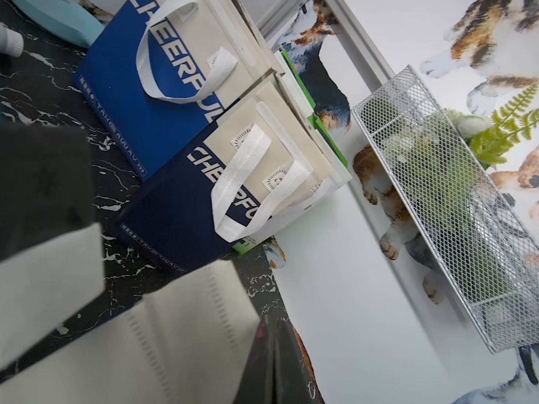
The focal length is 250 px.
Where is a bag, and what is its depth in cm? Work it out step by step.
Position in the image: (176, 58)
Edges: (98, 115), (235, 7)
Size in the image = √((235 − 98)² + (115 − 7)²) = 174 px
Real size ≈ 25.5 cm
Depth = focal length × real size / size in the image = 250 × 25.5 / 174 = 36.6 cm
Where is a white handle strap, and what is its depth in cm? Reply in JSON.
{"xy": [181, 3], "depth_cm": 31.3}
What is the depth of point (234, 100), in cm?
33.2
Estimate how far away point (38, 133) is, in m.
0.055
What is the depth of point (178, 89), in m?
0.342
